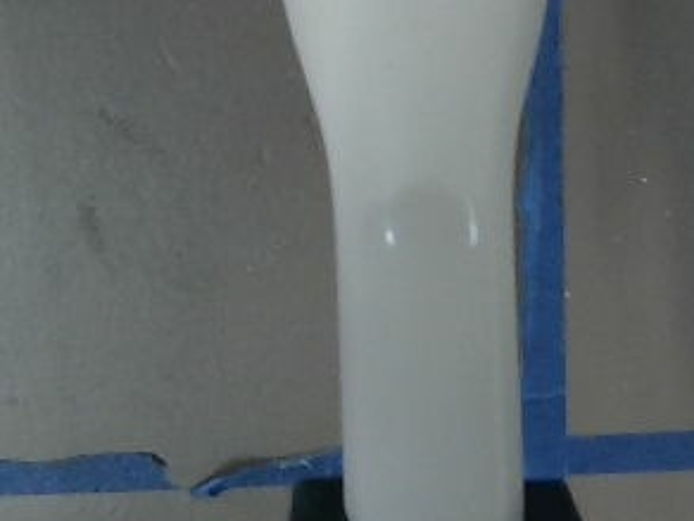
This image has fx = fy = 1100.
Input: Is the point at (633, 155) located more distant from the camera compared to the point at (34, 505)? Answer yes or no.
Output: no
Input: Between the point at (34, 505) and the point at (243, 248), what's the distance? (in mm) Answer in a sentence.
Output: They're about 81 millimeters apart.
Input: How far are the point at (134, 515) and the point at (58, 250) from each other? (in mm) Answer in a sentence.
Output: That's roughly 66 millimeters.
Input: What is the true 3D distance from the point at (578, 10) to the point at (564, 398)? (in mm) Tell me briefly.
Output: Roughly 84 millimeters in a straight line.
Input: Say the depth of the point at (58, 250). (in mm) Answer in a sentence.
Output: I'd estimate 233 millimeters.
